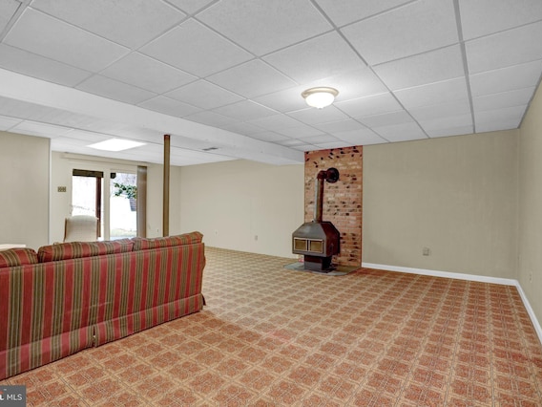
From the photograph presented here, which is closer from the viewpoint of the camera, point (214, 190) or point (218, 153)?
point (218, 153)

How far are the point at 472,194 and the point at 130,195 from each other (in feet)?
27.5

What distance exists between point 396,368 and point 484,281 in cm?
362

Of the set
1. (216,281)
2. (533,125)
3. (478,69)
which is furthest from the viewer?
(216,281)

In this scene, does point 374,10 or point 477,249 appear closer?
point 374,10

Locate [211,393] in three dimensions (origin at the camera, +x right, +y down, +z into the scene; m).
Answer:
(-0.38, 1.22, 1.95)

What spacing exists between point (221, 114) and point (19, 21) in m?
2.30

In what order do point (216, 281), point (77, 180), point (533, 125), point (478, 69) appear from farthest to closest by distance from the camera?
1. point (77, 180)
2. point (216, 281)
3. point (533, 125)
4. point (478, 69)

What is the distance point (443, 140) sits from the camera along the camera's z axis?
5.29 m

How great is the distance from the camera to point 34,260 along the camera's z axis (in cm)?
224

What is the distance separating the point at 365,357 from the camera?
2455 mm

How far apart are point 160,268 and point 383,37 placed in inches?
110

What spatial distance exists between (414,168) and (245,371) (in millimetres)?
4722

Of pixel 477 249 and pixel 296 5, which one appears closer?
pixel 296 5

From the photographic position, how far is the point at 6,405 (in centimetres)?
174

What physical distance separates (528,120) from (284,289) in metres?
3.78

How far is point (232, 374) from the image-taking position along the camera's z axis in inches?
85.6

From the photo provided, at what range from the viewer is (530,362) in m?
2.41

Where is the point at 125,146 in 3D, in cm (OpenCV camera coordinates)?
(-296, -115, 613)

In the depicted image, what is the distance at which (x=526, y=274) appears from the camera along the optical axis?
3.86 m

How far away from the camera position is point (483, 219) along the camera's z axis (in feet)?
16.3

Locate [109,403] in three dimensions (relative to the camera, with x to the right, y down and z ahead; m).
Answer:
(-0.97, 1.20, 1.81)

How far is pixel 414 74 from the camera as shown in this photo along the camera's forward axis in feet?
9.34
